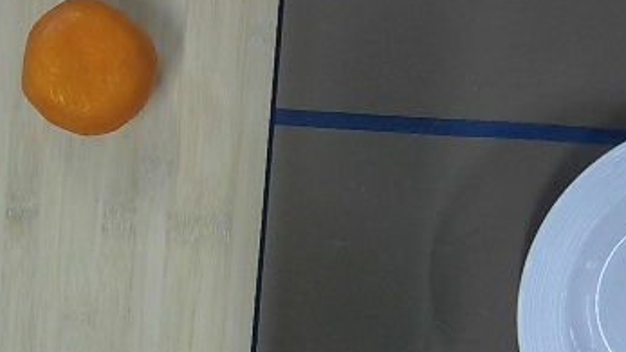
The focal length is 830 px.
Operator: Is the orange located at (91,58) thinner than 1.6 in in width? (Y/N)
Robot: N
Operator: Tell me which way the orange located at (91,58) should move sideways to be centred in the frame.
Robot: right
